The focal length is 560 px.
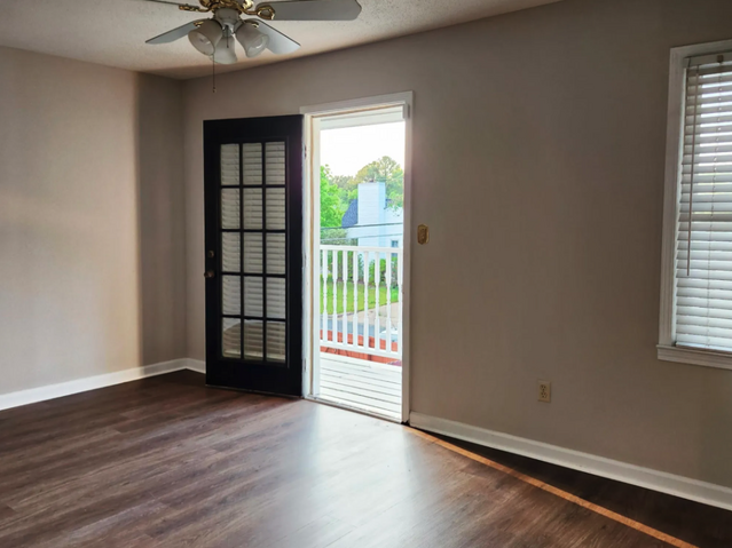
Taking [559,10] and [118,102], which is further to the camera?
[118,102]

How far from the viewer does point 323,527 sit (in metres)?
2.32

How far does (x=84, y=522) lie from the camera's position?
2.36m

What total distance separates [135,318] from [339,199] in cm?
284

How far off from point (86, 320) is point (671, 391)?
3853 millimetres

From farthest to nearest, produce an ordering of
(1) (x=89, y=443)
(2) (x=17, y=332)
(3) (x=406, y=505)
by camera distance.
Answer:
(2) (x=17, y=332)
(1) (x=89, y=443)
(3) (x=406, y=505)

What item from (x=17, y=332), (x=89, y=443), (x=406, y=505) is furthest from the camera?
(x=17, y=332)

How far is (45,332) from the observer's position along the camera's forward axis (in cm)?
398

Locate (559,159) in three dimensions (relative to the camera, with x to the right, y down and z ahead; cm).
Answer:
(100, -59, 292)

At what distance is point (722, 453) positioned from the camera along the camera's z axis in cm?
254

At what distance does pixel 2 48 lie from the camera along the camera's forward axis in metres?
3.66

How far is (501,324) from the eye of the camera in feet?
10.4

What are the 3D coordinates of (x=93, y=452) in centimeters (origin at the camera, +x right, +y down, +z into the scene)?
(-149, 98, 309)

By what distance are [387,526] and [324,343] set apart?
3200 mm

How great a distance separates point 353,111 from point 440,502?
2.48 metres

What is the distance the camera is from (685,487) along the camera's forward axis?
262cm

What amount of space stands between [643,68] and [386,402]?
103 inches

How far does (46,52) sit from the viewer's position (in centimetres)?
382

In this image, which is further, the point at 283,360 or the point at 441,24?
the point at 283,360

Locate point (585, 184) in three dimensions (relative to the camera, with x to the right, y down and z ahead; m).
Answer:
(1.11, -0.45, 2.85)

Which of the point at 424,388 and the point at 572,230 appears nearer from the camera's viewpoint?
the point at 572,230

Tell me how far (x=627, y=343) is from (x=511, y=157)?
114 centimetres

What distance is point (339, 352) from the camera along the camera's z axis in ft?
18.1
